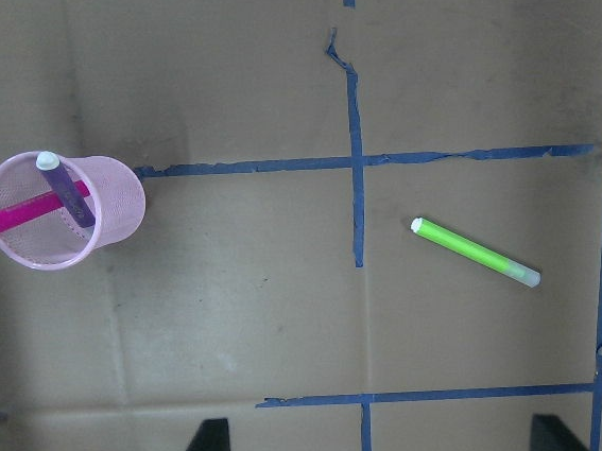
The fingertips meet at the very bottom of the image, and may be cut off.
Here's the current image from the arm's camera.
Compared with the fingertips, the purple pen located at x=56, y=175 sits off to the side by 8.5 inches to the left.
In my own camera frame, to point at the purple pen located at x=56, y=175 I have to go up.
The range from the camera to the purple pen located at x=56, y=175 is 13.8 inches.
